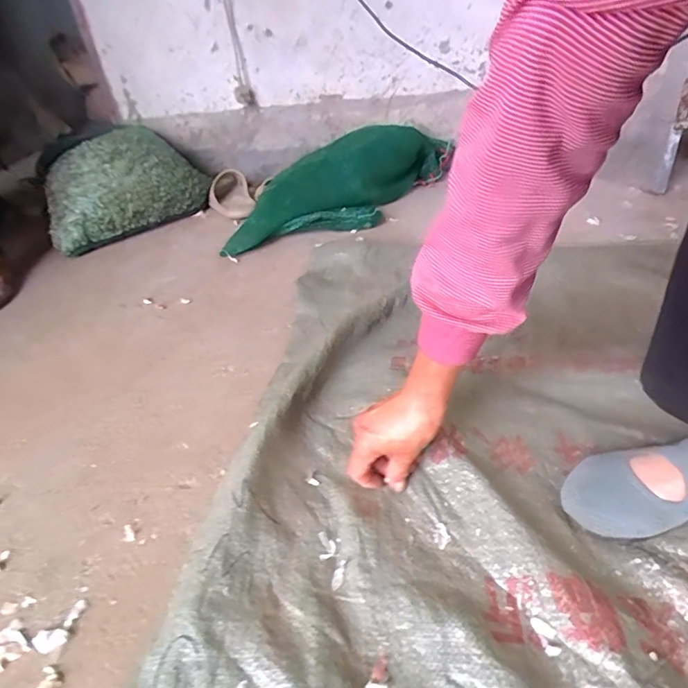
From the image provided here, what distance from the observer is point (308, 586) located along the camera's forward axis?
0.428 m

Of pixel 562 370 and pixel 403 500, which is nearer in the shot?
pixel 403 500

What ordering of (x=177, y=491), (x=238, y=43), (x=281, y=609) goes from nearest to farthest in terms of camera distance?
1. (x=281, y=609)
2. (x=177, y=491)
3. (x=238, y=43)

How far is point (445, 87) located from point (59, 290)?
3.676ft

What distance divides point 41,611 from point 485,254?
515 mm

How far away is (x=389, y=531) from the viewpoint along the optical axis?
0.468 metres

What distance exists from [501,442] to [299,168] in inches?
35.23

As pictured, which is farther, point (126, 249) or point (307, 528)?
point (126, 249)

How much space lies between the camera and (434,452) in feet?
1.728

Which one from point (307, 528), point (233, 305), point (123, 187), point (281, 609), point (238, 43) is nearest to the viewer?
point (281, 609)

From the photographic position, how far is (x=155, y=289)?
0.945 metres

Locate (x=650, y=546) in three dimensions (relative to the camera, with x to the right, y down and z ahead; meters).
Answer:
(0.294, 0.194, 0.442)

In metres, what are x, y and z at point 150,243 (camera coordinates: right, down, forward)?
(-0.483, -0.252, 1.151)

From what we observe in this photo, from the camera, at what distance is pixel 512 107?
0.246m

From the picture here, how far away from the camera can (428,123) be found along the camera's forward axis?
1.332m

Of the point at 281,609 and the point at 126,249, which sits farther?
the point at 126,249

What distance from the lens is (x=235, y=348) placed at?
75.4 centimetres

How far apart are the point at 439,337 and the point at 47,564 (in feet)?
1.508

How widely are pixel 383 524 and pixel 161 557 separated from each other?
0.232 m

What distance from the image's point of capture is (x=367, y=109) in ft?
4.289

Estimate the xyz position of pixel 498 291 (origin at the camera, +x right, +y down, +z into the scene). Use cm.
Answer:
(11.0, -3.7, 32.9)

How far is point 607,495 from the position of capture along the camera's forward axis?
458mm

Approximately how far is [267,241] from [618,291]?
28.71 inches
